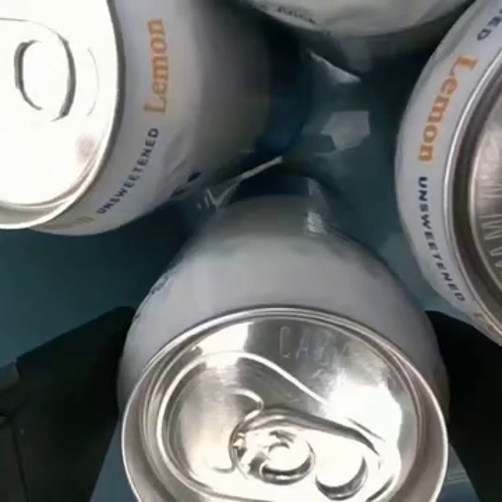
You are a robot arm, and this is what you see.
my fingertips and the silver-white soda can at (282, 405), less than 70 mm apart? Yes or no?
yes
